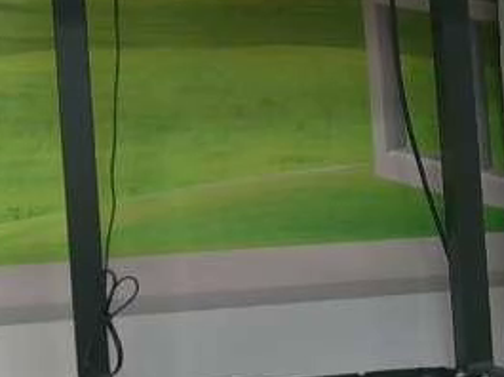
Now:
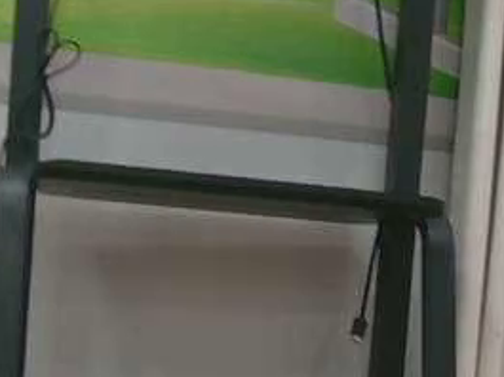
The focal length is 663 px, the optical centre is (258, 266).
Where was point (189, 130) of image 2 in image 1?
[249, 313]
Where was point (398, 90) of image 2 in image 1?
[454, 246]
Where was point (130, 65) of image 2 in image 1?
[183, 260]
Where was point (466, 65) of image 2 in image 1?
out of view
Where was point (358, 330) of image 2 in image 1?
out of view
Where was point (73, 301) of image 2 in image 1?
out of view
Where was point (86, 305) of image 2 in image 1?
out of view
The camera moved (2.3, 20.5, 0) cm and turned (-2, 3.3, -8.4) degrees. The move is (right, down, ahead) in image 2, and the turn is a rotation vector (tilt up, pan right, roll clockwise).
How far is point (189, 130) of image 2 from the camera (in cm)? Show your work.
Same point in image 1: (249, 313)
Lens distortion: small
With the camera's turn undone = (249, 313) rotated by (2, -3.3, 8.4) degrees = (206, 285)
Disparity in y = 285 − 130 = 155 px
Pixels from centre = 285 − 266 = 19 px
Depth = (focal length × move down − pixels from centre × move ahead) / disparity = (663 × 20.5 − 19 × 0) / 155 = (13591.5 − 0) / 155 = 13591.5 / 155 = 87.7 cm
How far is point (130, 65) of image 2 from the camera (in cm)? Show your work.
Same point in image 1: (183, 260)
Lens distortion: small
With the camera's turn undone = (183, 260) rotated by (2, -3.3, 8.4) degrees = (147, 223)
Disparity in y = 223 − 65 = 158 px
Pixels from centre = 223 − 266 = -43 px
Depth = (focal length × move down − pixels from centre × move ahead) / disparity = (663 × 20.5 − (-43) × 0) / 158 = (13591.5 − 0) / 158 = 13591.5 / 158 = 86.0 cm
